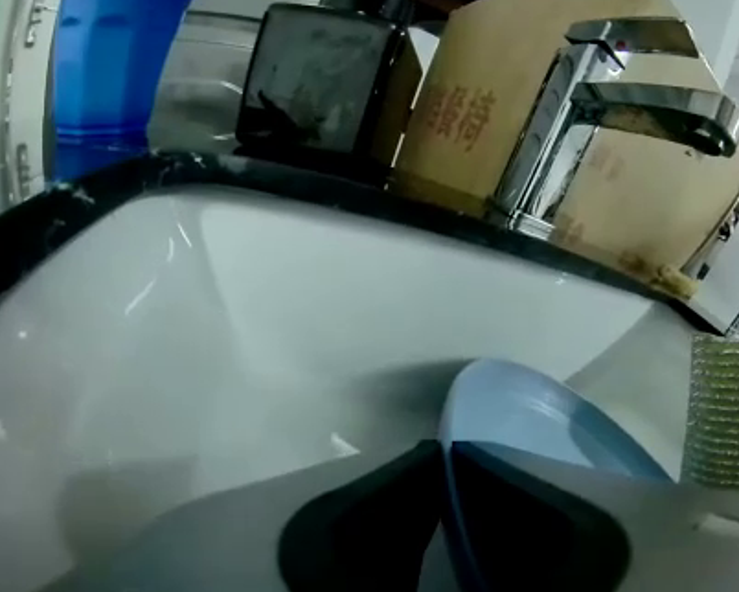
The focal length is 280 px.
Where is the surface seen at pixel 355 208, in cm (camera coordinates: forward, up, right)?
(12.2, 3.8, -0.7)

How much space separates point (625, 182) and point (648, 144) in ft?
0.18

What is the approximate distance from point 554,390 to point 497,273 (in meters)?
0.09

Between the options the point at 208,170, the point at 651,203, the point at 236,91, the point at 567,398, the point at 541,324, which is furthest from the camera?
the point at 236,91

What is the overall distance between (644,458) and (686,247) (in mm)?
506

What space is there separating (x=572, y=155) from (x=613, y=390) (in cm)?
21.7

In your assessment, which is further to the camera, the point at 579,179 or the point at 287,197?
the point at 579,179

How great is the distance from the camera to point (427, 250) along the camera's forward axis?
0.14 m

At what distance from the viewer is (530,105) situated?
9.42 inches

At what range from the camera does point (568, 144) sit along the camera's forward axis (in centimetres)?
15.2

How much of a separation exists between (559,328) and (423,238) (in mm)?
144

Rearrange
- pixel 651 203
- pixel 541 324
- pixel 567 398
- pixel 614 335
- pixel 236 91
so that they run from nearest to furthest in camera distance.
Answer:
1. pixel 567 398
2. pixel 541 324
3. pixel 614 335
4. pixel 651 203
5. pixel 236 91

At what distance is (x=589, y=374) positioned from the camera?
0.21 meters

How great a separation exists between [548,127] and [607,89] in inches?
1.95

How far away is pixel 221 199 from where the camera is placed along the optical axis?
0.373 feet

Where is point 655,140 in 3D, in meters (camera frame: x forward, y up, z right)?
(0.190, 0.192, 0.316)

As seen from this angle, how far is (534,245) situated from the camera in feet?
0.47

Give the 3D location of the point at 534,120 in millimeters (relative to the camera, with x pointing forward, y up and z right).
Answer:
(165, 136, 116)

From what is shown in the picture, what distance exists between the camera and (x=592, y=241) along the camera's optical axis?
282 mm

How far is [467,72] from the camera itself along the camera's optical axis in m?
0.36

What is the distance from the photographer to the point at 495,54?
296 millimetres

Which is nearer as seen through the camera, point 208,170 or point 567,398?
point 208,170

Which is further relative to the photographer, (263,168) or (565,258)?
(565,258)
